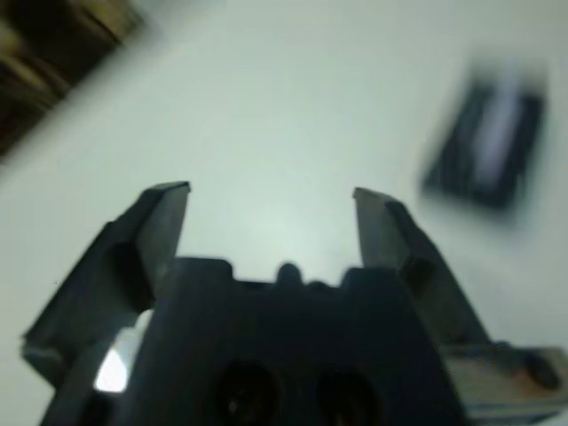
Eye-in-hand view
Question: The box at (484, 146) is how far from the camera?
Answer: about 20.7 cm

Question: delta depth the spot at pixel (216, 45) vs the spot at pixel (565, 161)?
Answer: about 29.9 cm

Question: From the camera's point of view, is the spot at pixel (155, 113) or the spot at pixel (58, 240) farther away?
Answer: the spot at pixel (155, 113)

